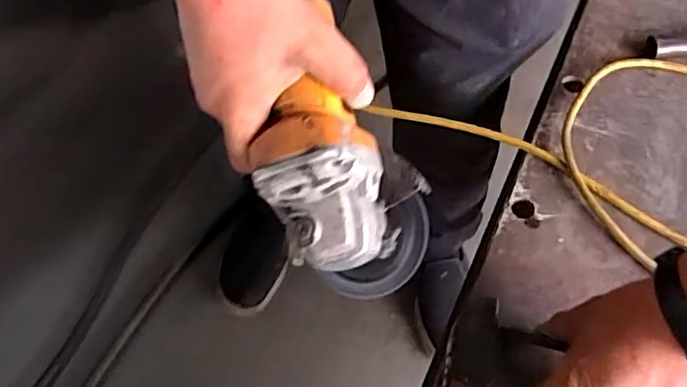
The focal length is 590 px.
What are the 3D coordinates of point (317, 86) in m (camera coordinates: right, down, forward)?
(-0.016, -0.068, 0.371)

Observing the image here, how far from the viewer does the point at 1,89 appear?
1.23 meters

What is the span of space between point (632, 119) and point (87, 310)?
91.6 centimetres

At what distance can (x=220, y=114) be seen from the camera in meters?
0.37

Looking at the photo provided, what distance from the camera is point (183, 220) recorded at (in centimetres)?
111.0

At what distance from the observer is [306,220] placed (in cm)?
37.3

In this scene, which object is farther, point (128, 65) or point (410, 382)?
point (128, 65)

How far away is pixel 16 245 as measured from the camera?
1287 millimetres

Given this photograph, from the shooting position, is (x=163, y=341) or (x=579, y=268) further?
(x=163, y=341)

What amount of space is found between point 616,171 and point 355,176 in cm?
31.1

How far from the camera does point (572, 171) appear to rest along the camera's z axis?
0.53m

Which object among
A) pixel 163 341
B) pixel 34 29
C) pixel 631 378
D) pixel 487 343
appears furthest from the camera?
pixel 34 29

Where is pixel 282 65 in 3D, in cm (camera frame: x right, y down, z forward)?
(-3.6, -7.7, 35.1)

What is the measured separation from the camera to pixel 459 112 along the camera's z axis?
24.56 inches

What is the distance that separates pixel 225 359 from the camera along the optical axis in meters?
1.00

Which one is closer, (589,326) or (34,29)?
(589,326)

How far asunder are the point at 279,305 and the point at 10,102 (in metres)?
0.72

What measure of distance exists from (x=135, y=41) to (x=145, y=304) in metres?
0.74

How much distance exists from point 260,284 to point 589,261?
644 mm

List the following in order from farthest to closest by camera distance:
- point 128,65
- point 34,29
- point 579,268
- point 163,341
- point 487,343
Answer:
point 128,65
point 34,29
point 163,341
point 579,268
point 487,343

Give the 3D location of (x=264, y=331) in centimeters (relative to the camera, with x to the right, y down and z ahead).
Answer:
(-13.1, 23.2, 102.1)

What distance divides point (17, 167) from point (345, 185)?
1.13 m

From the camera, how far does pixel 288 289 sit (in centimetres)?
104.6
